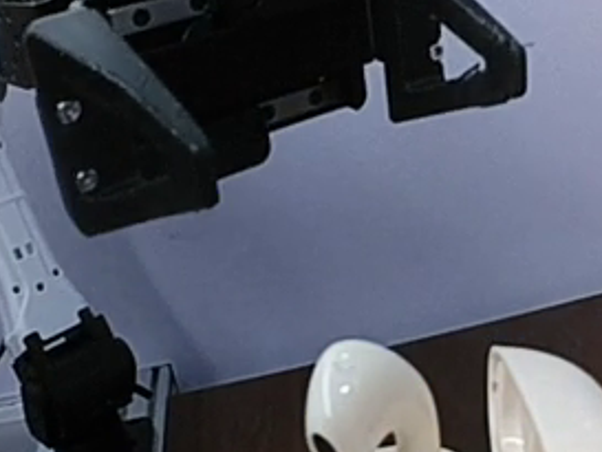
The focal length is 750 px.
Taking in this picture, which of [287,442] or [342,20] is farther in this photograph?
[287,442]

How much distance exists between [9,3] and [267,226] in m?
0.445

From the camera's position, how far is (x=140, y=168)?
21.0 centimetres

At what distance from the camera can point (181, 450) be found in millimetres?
633

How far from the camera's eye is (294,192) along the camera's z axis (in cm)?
75.3

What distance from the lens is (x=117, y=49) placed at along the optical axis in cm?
18.6

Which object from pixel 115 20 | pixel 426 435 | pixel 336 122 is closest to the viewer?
pixel 426 435

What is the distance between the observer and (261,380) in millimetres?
732

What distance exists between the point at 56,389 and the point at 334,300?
353mm

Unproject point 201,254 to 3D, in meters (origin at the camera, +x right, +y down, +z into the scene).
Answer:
(-0.101, 0.029, 0.759)

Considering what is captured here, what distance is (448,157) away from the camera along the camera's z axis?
762 mm

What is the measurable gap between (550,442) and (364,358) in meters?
0.027

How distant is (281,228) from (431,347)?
0.633 feet

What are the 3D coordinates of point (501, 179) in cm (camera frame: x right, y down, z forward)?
(21.3, -5.0, 77.6)

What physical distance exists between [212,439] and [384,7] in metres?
0.488

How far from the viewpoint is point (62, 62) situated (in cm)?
19.1

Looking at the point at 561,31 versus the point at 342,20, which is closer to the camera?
the point at 342,20

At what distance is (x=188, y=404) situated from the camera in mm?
711

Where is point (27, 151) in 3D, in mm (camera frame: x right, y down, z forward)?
(-266, -73, 694)

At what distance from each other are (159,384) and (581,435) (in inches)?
28.20

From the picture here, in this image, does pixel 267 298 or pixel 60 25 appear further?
pixel 267 298

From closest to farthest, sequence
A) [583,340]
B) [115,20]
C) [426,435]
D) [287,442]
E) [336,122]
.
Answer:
[426,435] → [115,20] → [287,442] → [583,340] → [336,122]

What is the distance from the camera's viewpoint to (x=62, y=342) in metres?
0.521
